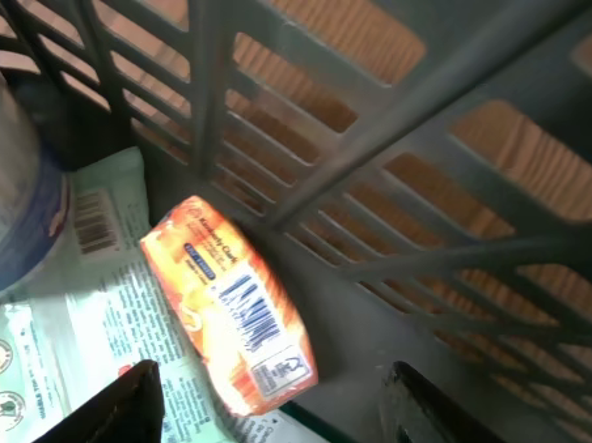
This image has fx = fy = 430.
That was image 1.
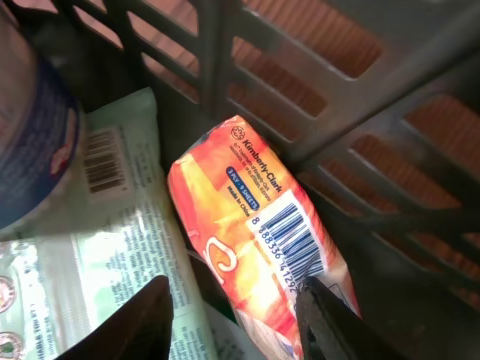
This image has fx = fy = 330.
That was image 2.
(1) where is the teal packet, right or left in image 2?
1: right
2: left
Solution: 2
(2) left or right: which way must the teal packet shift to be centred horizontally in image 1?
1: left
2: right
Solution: 2
